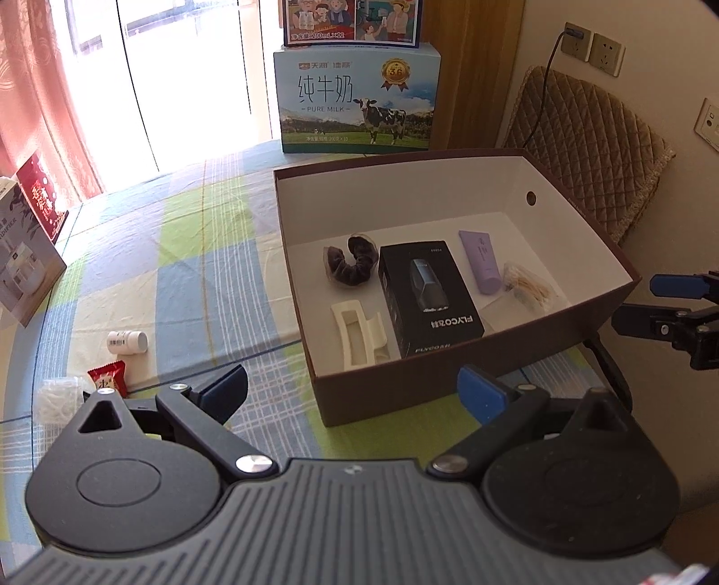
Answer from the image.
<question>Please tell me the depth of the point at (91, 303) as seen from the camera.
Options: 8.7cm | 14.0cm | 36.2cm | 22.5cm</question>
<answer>36.2cm</answer>
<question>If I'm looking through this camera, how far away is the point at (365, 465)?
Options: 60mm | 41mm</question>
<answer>60mm</answer>
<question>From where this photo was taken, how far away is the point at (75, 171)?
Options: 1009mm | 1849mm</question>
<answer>1009mm</answer>
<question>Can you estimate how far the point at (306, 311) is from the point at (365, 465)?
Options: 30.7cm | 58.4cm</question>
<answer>30.7cm</answer>
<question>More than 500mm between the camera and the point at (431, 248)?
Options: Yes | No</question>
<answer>No</answer>
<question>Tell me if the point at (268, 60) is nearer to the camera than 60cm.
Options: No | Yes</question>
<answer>No</answer>
